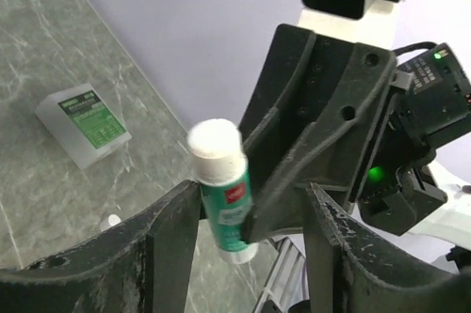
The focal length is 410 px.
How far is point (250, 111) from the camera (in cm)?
20.5
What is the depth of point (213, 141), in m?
0.134
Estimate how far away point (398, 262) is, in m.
0.077
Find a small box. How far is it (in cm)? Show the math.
Position in the image: (80, 121)
Edge pixels: (57, 92), (106, 154)
Span in pixels = sqrt((106 - 57)^2 + (154 - 92)^2) = 79 px
Actual span ≈ 10.7 cm
Depth = focal length * actual span / span in pixels = 410 * 10.7 / 79 = 55.5 cm
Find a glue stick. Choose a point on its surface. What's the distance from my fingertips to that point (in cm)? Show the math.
Where the fingertips would meet: at (249, 188), depth ≈ 14.9 cm
Glue stick: at (213, 137), depth ≈ 13.5 cm
Ahead = object depth - fingertip depth = 13.5 - 14.9 = -1.4 cm
Right of the fingertips ≈ -1.2 cm
Down from the fingertips ≈ -1.8 cm
Total distance = sqrt(ahead^2 + right^2 + down^2) = sqrt((-1.4)^2 + (-1.2)^2 + (-1.8)^2) = 2.6 cm
